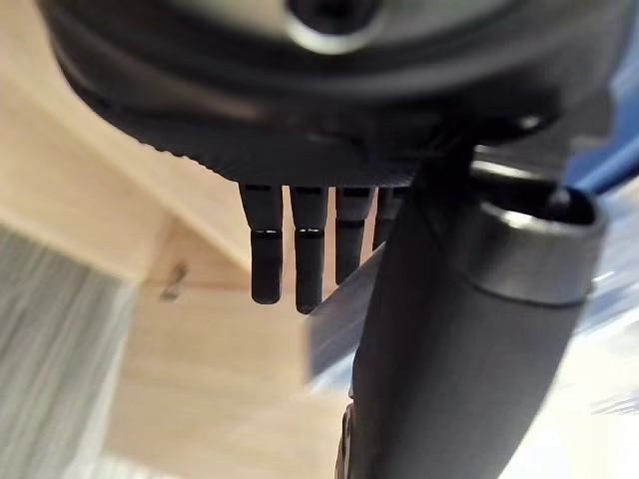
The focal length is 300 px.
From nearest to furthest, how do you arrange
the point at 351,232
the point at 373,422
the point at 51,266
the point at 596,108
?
1. the point at 596,108
2. the point at 373,422
3. the point at 351,232
4. the point at 51,266

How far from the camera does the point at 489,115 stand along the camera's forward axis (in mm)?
49

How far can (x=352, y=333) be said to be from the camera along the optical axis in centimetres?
10.1

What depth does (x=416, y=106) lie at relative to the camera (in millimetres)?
49

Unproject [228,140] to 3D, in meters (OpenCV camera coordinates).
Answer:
(-0.022, -0.024, 0.062)

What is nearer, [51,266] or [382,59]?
[382,59]

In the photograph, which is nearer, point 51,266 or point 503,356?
point 503,356

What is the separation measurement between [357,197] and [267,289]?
0.07 metres

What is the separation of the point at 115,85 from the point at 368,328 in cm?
6.8

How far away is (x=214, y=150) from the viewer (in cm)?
6.6

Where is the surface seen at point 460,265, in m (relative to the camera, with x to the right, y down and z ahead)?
(0.020, 0.002, 0.047)

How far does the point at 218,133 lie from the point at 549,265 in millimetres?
63

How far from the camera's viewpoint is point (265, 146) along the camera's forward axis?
0.207 feet

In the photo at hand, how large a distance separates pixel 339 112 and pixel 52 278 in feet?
2.77

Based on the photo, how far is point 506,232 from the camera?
0.04 metres

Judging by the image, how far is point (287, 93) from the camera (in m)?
0.05

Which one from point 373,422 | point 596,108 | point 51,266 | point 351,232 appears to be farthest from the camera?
point 51,266

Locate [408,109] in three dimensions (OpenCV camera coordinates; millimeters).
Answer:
(13, -25, 50)

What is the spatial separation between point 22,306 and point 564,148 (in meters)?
0.86

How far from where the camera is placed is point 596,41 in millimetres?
36

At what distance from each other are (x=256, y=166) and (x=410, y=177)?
0.04 metres

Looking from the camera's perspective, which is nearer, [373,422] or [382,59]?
[382,59]

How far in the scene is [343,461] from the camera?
92 mm
